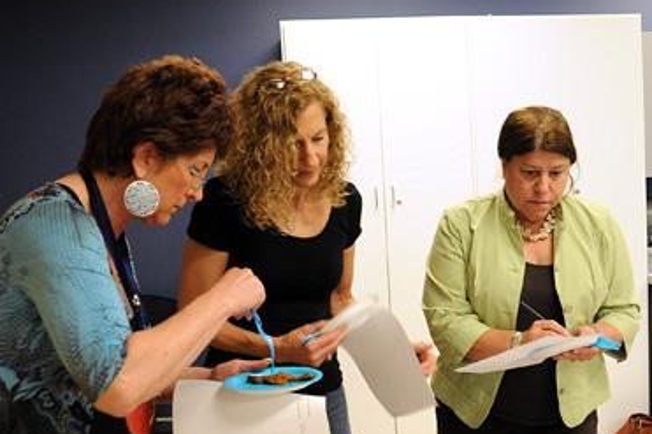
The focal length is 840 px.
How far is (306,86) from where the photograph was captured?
1.88 meters

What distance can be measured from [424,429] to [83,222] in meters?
3.25

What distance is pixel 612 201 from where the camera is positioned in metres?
4.25

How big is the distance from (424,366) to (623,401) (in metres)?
2.88

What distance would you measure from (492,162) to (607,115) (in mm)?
644

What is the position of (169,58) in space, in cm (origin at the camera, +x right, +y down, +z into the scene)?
(-25, -26, 141)

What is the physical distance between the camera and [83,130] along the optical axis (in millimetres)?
4585

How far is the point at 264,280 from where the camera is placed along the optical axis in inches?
71.8

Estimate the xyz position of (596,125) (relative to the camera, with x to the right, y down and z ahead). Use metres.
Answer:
(1.37, -0.46, 4.23)

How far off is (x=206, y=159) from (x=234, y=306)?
257 mm

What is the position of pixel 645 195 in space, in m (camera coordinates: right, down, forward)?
(1.74, -0.12, 4.51)

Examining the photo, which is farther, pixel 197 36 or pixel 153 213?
pixel 197 36

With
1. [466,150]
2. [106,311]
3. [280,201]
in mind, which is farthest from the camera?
[466,150]

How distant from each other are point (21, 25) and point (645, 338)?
363cm

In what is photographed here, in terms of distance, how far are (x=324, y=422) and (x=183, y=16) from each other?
11.6 ft

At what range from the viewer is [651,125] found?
4.52 meters

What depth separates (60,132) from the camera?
459cm

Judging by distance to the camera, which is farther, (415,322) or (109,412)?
(415,322)

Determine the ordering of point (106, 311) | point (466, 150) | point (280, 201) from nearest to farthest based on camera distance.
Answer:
point (106, 311) < point (280, 201) < point (466, 150)

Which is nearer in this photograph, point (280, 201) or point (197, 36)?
point (280, 201)

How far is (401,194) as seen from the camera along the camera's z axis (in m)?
4.14

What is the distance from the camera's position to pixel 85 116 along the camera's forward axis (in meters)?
4.61

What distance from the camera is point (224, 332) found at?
1835mm
